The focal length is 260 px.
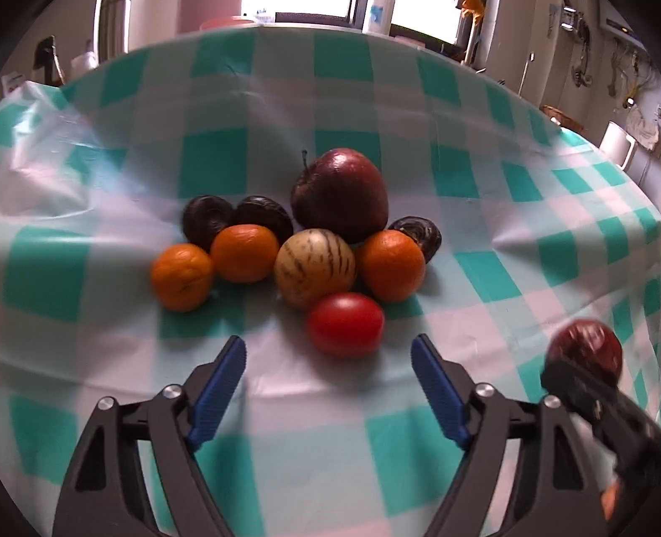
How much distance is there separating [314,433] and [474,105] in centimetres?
34.8

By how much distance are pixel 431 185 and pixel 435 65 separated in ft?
0.51

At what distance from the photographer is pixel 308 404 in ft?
0.38

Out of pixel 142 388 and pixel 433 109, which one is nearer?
pixel 142 388

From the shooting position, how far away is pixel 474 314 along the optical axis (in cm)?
16.7

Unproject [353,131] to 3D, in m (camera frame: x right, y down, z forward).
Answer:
(0.019, -0.117, 0.199)

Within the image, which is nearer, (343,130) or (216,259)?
(216,259)

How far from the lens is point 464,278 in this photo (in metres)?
0.19

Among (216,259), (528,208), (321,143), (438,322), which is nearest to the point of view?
(216,259)

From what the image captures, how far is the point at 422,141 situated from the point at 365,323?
7.42 inches

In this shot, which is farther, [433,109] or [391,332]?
[433,109]

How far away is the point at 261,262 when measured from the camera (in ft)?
0.46

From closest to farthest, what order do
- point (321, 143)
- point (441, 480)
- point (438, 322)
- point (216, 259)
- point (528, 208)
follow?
1. point (441, 480)
2. point (216, 259)
3. point (438, 322)
4. point (321, 143)
5. point (528, 208)

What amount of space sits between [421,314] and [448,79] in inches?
10.36

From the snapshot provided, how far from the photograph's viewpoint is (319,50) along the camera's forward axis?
17.8 cm

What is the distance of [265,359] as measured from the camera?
0.13 metres

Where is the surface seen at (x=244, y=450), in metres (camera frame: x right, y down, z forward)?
(-0.041, 0.086, 0.095)

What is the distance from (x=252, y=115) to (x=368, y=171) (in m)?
0.11

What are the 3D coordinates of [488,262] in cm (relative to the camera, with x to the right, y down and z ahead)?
(14.7, -0.6, 20.8)

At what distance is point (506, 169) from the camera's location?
0.798 feet

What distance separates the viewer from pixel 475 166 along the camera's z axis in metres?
0.23

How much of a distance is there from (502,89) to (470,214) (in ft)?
0.76

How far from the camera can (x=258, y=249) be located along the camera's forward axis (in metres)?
0.14
